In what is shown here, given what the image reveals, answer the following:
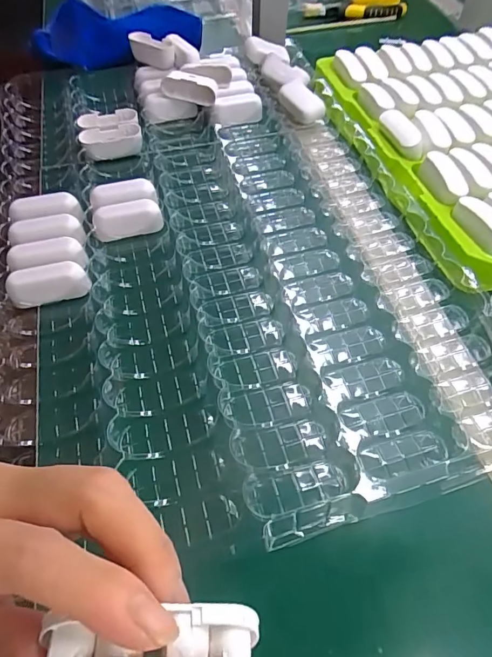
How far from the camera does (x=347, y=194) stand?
44.3cm

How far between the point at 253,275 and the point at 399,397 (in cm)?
16.4

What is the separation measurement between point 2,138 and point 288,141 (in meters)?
0.313

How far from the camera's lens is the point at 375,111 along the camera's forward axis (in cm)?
52.5

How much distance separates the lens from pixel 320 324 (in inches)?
13.99

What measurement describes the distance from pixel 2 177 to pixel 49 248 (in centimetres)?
11.9

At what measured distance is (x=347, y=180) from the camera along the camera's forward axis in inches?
17.97

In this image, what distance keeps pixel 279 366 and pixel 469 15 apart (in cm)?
66.0

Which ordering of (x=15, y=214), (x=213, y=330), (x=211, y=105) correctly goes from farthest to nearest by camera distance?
1. (x=211, y=105)
2. (x=15, y=214)
3. (x=213, y=330)

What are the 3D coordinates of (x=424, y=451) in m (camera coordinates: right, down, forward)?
(0.124, 0.086, 0.293)

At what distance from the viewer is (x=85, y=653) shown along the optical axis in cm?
11.6

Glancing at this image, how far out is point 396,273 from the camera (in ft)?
1.255

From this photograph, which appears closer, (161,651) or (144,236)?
(161,651)

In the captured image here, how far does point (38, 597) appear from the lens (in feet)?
0.380

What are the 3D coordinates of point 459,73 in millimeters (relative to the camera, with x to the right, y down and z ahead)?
(266, -317, 525)

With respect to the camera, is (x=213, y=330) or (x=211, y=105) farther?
(x=211, y=105)

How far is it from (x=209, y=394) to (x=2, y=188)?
30.1cm

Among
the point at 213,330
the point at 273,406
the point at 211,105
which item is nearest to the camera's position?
the point at 273,406

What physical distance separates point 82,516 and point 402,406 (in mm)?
247

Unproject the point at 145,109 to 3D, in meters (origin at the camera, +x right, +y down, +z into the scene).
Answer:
(-0.116, -0.253, 0.489)

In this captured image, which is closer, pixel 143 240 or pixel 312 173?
pixel 143 240

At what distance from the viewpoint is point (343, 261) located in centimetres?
39.3

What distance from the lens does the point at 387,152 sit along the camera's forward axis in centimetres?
45.2
